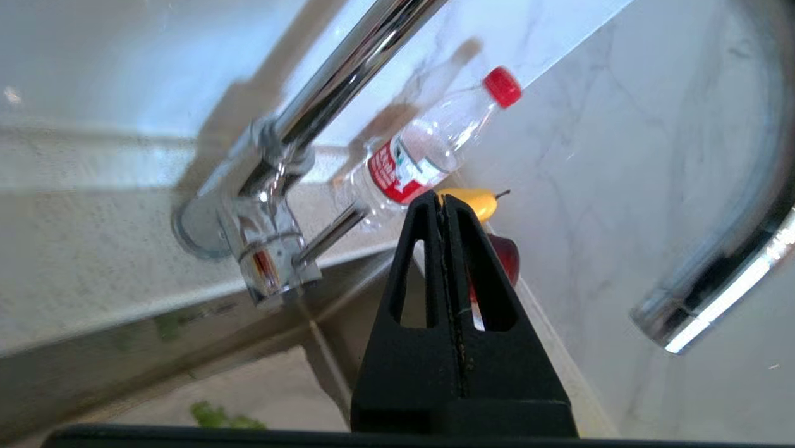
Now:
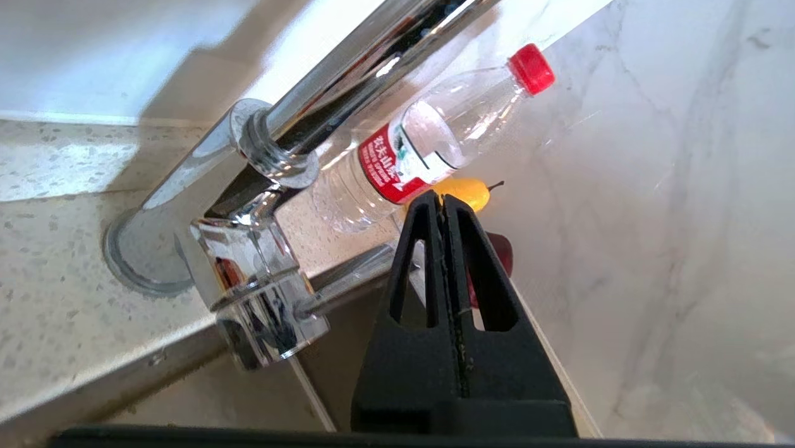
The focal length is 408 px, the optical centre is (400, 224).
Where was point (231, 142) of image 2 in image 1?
[251, 143]
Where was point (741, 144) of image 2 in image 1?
[731, 147]
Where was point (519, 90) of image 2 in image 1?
[492, 105]
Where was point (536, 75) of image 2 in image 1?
[504, 91]
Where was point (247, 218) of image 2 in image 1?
[264, 196]
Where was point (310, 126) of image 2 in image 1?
[301, 129]
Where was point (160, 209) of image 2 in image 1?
[207, 194]
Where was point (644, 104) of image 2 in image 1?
[637, 114]
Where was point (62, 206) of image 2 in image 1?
[148, 193]
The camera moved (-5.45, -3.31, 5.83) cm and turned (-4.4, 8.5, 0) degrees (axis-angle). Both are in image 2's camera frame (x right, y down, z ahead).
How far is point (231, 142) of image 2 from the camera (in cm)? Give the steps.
Match in image 1: (251, 143)
Lens distortion: small
With the camera's turn undone = (251, 143) rotated by (4.4, -8.5, 0) degrees = (174, 103)
Shift in x = 174 - 231 = -57 px
Pixels from centre = 174 - 400 = -226 px
Depth = (focal length · move right - pixels from centre · move ahead) / shift = (408 · (-5.45) - (-226) · 5.83) / (-57) = (-2223.6 - (-1317.58)) / (-57) = -906.02 / (-57) = 15.9 cm
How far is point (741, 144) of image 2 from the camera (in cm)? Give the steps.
Match in image 1: (731, 147)
Lens distortion: small
With the camera's turn undone = (731, 147) rotated by (4.4, -8.5, 0) degrees = (645, 123)
Shift in x = 645 - 741 = -96 px
Pixels from centre = 645 - 400 = 245 px
Depth = (focal length · move right - pixels from centre · move ahead) / shift = (408 · (-5.45) - 245 · 5.83) / (-96) = (-2223.6 - 1428.35) / (-96) = -3651.95 / (-96) = 38.0 cm
